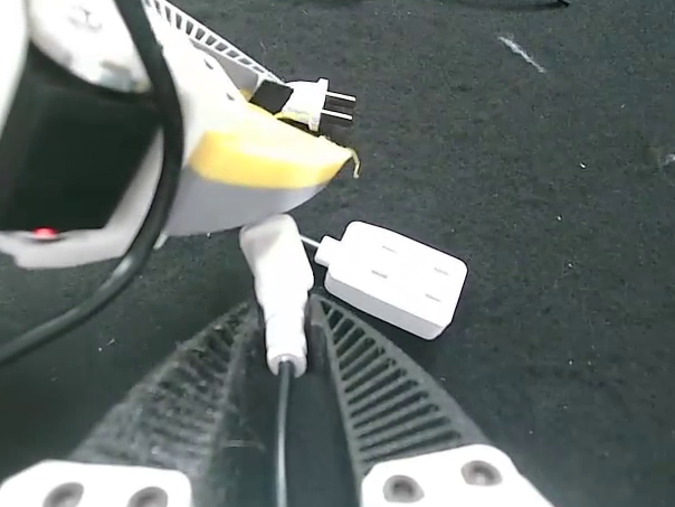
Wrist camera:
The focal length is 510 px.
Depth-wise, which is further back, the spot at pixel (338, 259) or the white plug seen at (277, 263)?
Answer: the spot at pixel (338, 259)
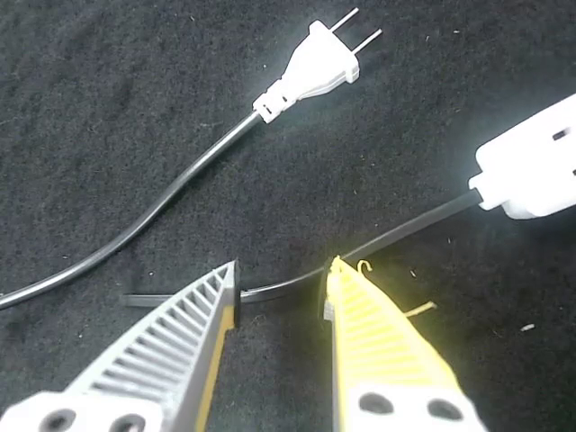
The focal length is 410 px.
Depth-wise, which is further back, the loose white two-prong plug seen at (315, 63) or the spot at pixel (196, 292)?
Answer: the loose white two-prong plug seen at (315, 63)
